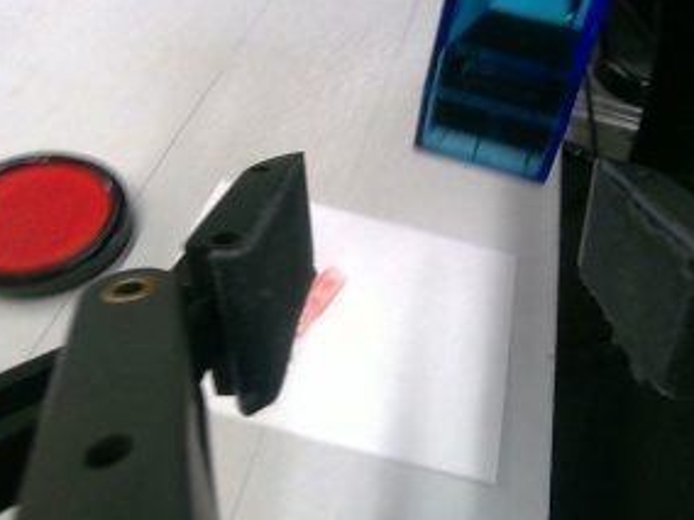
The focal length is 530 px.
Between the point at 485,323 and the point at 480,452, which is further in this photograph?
the point at 485,323

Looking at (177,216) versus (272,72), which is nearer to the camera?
(177,216)

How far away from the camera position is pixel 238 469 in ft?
0.63

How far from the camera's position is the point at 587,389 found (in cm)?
22.1

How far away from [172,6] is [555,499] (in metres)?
0.34

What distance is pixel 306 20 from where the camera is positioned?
341mm

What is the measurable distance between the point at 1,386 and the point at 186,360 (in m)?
0.03

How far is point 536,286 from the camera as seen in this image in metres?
0.24

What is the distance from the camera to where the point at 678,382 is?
8.1 cm

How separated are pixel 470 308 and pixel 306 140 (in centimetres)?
12.4

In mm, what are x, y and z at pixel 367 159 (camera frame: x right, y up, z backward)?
(12, 52, -277)

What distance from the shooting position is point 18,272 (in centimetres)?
21.8

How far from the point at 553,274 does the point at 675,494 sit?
0.10 meters

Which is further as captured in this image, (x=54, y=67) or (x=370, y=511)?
(x=54, y=67)

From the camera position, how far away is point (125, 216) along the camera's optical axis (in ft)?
0.78

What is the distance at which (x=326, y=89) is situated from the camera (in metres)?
0.31

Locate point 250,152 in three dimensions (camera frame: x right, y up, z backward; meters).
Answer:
(-0.048, 0.055, -0.275)

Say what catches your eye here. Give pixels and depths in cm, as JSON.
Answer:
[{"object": "white paper sheet", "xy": [409, 345], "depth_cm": 22.2}, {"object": "stamp", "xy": [514, 64], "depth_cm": 10.4}]
